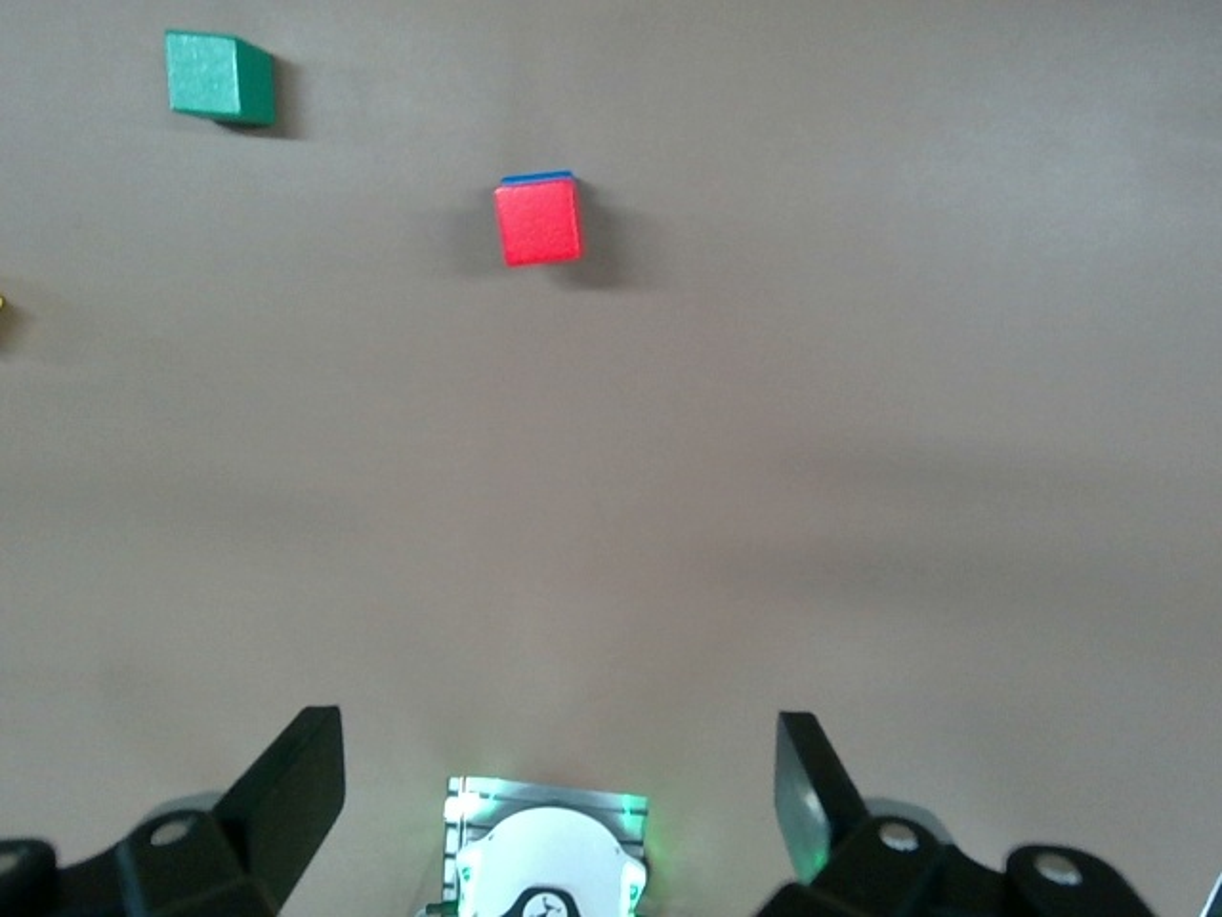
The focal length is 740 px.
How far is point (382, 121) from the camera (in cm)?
54.4
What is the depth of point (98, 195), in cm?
56.3
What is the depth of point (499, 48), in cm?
52.9
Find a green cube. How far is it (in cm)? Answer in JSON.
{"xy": [222, 81], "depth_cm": 49.3}
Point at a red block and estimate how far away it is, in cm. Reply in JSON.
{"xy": [537, 211], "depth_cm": 49.6}
